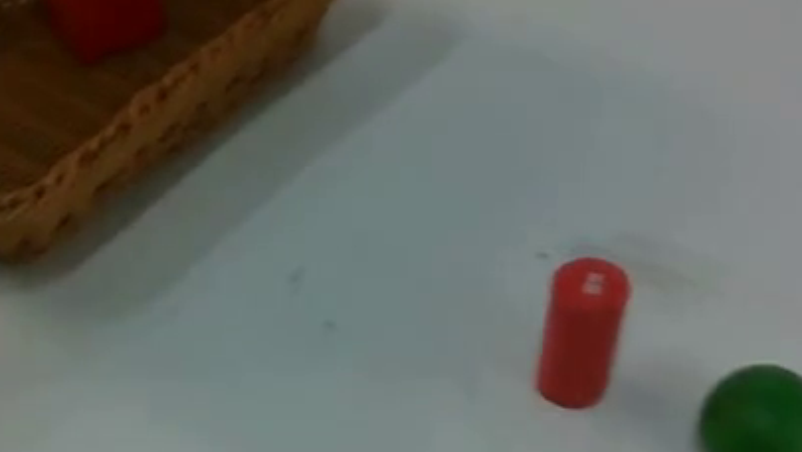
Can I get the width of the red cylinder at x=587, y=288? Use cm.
roughly 2.7cm

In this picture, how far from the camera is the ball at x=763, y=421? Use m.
roughly 0.441m

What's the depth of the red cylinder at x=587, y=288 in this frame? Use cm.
roughly 45.3cm

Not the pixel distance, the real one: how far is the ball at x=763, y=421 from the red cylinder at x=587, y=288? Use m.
roughly 0.078m

